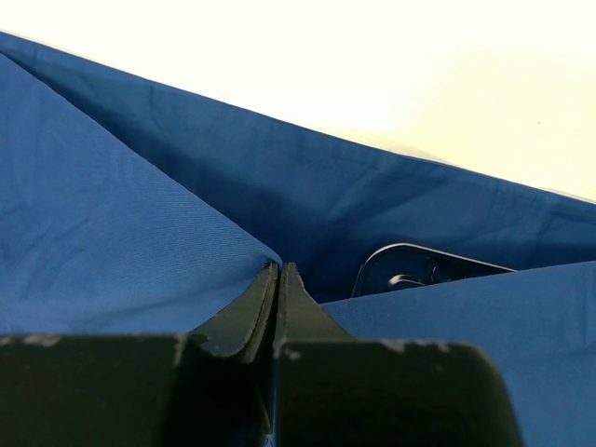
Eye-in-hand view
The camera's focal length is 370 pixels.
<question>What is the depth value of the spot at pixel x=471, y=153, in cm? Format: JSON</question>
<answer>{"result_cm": 28.8}</answer>
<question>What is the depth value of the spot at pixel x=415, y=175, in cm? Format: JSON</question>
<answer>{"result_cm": 29.1}</answer>
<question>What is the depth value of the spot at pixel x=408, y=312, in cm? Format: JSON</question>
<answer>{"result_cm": 24.5}</answer>
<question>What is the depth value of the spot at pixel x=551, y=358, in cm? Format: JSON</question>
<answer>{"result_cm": 26.6}</answer>
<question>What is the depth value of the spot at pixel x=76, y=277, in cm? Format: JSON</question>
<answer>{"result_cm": 27.0}</answer>
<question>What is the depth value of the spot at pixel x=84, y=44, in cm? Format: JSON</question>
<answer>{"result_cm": 28.8}</answer>
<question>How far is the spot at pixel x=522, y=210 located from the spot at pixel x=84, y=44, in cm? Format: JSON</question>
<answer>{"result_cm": 37.6}</answer>
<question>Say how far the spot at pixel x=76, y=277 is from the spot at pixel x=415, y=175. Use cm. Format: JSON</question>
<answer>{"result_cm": 27.1}</answer>
